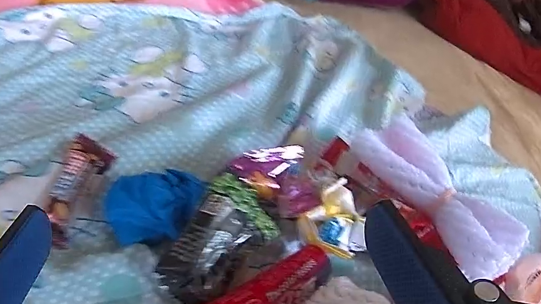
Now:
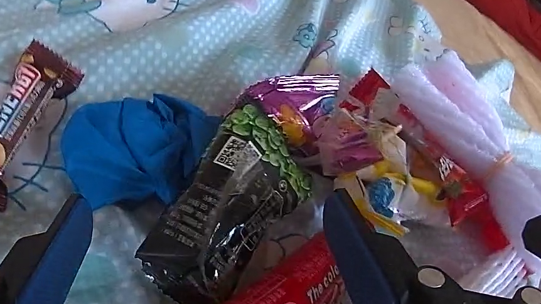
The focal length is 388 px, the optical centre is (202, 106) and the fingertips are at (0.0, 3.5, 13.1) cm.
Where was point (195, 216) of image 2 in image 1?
[189, 243]
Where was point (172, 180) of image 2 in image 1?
[178, 225]
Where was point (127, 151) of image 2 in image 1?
[147, 207]
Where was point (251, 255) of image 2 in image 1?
[234, 274]
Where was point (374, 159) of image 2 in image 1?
[317, 205]
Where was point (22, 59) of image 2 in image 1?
[71, 147]
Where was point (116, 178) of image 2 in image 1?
[140, 225]
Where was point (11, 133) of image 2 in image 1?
[70, 198]
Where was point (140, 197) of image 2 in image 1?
[157, 237]
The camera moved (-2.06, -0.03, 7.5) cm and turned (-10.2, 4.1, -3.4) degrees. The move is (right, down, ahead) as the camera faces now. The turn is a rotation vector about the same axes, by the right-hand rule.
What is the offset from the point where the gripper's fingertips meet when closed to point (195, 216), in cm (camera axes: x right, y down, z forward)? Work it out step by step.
Same point in image 1: (189, 243)
Lens distortion: too large to triangulate
Depth ≈ 12.2 cm
Right of the camera ≈ -0.3 cm
Down from the camera ≈ 3.6 cm
From the fingertips = (right, down, depth) − fingertips = (-0.3, 3.6, 12.2) − (0.0, 3.5, 13.1) = (-0.3, 0.1, -0.9) cm
Between the fingers? yes
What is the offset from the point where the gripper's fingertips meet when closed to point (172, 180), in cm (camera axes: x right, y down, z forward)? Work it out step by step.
Same point in image 1: (178, 225)
Lens distortion: too large to triangulate
Depth ≈ 14.5 cm
Right of the camera = (x − centre x) × depth / focal length = (172 − 202) × 14.5 / 388 = -1.1 cm
Down from the camera = (y − centre y) × depth / focal length = (180 − 106) × 14.5 / 388 = 2.8 cm
From the fingertips = (right, down, depth) − fingertips = (-1.1, 2.8, 14.5) − (0.0, 3.5, 13.1) = (-1.1, -0.7, 1.4) cm
Between the fingers? no
